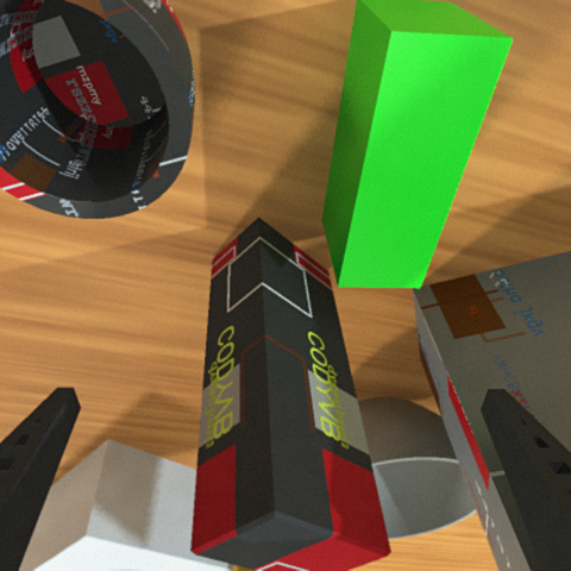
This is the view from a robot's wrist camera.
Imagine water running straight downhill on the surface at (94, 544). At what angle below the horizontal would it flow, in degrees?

2°

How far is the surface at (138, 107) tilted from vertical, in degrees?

90°

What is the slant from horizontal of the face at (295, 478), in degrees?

90°

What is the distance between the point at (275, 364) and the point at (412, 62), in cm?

7.0cm

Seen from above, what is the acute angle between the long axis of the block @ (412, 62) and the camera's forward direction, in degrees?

9°

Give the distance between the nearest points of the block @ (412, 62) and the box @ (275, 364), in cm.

1.3cm

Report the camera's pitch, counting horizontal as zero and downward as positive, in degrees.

48°

